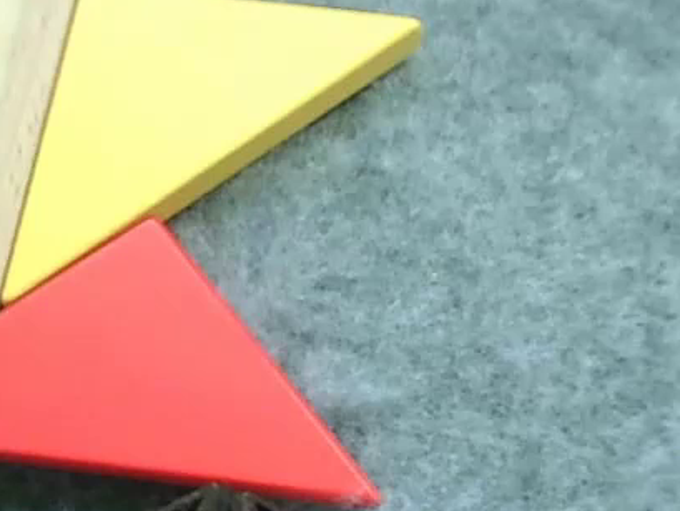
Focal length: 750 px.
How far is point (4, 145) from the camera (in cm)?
14.5
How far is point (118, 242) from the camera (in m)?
0.135
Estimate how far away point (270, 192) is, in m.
0.149
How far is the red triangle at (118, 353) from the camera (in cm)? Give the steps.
Physical size ≈ 4.4 cm
Endpoints: (103, 471), (135, 227)
Apparent size = √((135 - 103)² + (471 - 227)²) = 246 px
Distance = focal length · physical size / apparent size = 750 · 4.4 / 246 = 13.4 cm
